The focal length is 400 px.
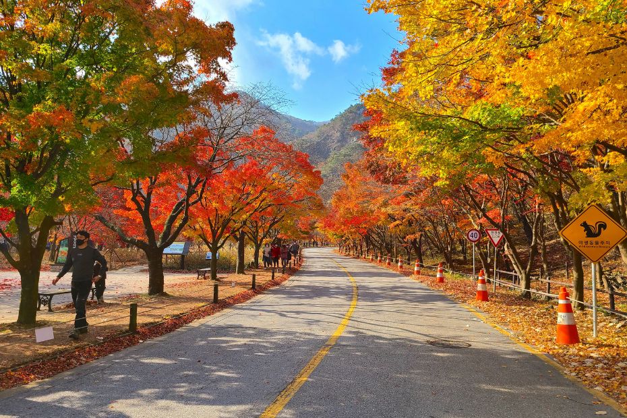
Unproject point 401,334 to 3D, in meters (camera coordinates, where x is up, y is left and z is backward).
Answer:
(-2.63, -1.85, -8.48)

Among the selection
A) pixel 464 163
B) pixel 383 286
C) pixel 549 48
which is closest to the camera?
pixel 549 48

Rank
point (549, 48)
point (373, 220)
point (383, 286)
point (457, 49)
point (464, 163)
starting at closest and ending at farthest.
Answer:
1. point (549, 48)
2. point (457, 49)
3. point (464, 163)
4. point (383, 286)
5. point (373, 220)

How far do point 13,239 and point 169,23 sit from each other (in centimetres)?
3919

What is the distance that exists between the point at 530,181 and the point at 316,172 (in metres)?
11.5

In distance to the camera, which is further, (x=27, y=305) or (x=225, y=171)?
(x=225, y=171)

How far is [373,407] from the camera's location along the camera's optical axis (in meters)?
4.43

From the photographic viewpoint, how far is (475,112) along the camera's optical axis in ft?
27.5

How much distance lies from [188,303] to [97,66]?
770cm

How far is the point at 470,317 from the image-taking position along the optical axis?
34.7ft

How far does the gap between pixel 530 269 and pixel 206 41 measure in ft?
44.3

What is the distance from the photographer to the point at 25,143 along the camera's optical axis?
7.33m

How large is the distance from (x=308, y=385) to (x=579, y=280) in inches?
399

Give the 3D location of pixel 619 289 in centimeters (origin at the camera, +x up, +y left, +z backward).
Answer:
(-353, -1339, -1769)

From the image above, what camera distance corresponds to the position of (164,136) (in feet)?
43.7

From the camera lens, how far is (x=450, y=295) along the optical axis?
50.8 feet

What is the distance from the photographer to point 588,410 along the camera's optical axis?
4.47 m

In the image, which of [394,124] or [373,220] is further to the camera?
[373,220]

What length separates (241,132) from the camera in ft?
52.5

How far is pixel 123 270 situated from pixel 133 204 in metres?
17.5

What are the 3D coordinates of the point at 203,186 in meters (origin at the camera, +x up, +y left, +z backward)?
(0.90, 4.35, -16.02)

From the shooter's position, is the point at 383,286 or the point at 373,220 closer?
the point at 383,286

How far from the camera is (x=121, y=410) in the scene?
4.41m
